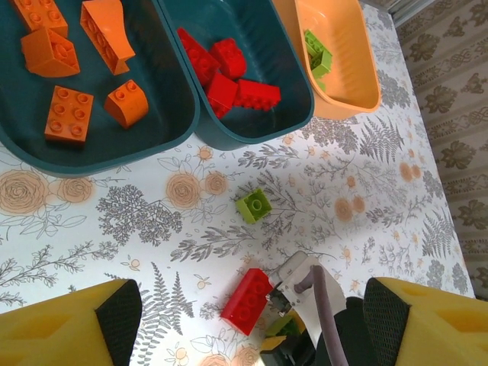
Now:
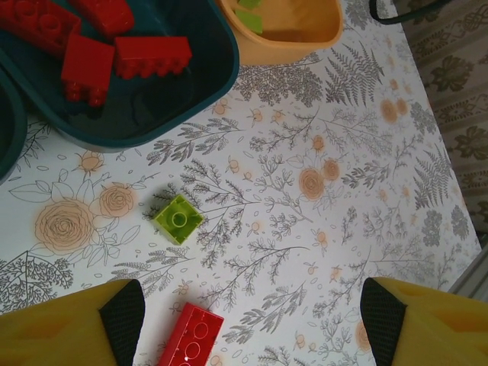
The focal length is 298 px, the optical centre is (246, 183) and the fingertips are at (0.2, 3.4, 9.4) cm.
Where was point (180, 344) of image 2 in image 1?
[243, 296]
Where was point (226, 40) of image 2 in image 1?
[306, 93]
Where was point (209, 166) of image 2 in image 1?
[275, 177]
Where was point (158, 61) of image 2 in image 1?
[259, 99]
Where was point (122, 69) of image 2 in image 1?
[238, 99]
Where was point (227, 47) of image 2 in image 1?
[306, 98]
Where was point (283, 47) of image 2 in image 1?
[340, 106]
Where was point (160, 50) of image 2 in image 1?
[262, 92]
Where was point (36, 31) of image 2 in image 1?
[197, 67]
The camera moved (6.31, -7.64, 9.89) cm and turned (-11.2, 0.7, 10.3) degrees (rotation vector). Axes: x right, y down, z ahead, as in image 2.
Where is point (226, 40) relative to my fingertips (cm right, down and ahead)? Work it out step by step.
In image 1: (306, 93)
Lens distortion: small
Without the rotation = (306, 93) rotated by (11.2, -0.7, -10.3) degrees = (283, 15)
Shift in x = 283 - 226 = 57 px
Pixels from centre = 283 - 246 = 37 px
Depth = (focal length × move right - pixels from centre × move ahead) / shift = (298 × 6.31 - 37 × 9.89) / 57 = (1880.38 - 365.93) / 57 = 1514.45 / 57 = 26.6 cm
Right of the camera ≈ -1.8 cm
Down from the camera ≈ -12.9 cm
From the fingertips = (right, down, depth) - fingertips = (-1.8, -12.9, 26.6) - (0.2, 3.4, 9.4) = (-2.0, -16.3, 17.2) cm
Between the fingers? no
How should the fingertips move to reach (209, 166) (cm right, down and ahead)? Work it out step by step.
In image 1: (275, 177)
Lens distortion: small
Without the rotation = (275, 177) rotated by (11.2, -0.7, -10.3) degrees = (265, 113)
Shift in x = 265 - 209 = 56 px
Pixels from centre = 265 - 246 = 19 px
Depth = (focal length × move right - pixels from centre × move ahead) / shift = (298 × 6.31 - 19 × 9.89) / 56 = (1880.38 - 187.91) / 56 = 1692.47 / 56 = 30.2 cm
Right of the camera = (x - centre x) × depth / focal length = (209 - 246) × 30.2 / 298 = -3.7 cm
Down from the camera = (y - centre y) × depth / focal length = (166 - 183) × 30.2 / 298 = -1.7 cm
From the fingertips = (right, down, depth) - fingertips = (-3.7, -1.7, 30.2) - (0.2, 3.4, 9.4) = (-3.9, -5.1, 20.8) cm
Between the fingers? no
